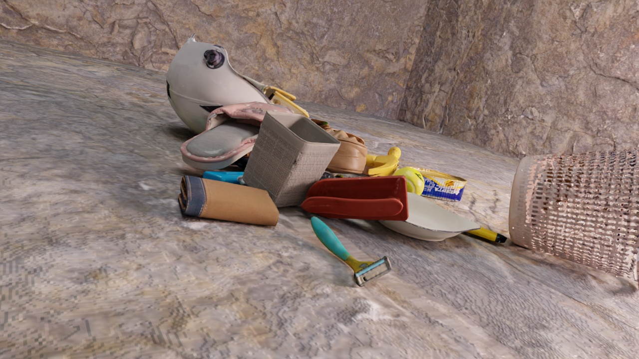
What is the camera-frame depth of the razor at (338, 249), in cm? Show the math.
Edge pixels: (310, 223), (391, 269)
Actual size across the line of sight: about 10.4 cm
Size in pixels = sqrt((391 - 310)^2 + (269 - 223)^2) = 93 px
Focal length: about 460 px
Distance = focal length * actual size / size in pixels = 460 * 10.4 / 93 = 51.4 cm
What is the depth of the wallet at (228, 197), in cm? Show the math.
Edge pixels: (178, 195), (278, 211)
Actual size across the line of sight: about 12.7 cm
Size in pixels = sqrt((278 - 178)^2 + (211 - 195)^2) = 101 px
Distance = focal length * actual size / size in pixels = 460 * 12.7 / 101 = 57.8 cm
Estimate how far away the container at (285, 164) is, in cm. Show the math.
Edge pixels: (323, 129), (276, 206)
Actual size across the line of sight: about 13.1 cm
Size in pixels = sqrt((323 - 276)^2 + (206 - 129)^2) = 90 px
Distance = focal length * actual size / size in pixels = 460 * 13.1 / 90 = 67.0 cm
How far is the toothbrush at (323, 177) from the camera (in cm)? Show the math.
Edge pixels: (237, 181), (333, 175)
Actual size across the line of sight: about 16.2 cm
Size in pixels = sqrt((333 - 237)^2 + (181 - 175)^2) = 96 px
Distance = focal length * actual size / size in pixels = 460 * 16.2 / 96 = 77.6 cm
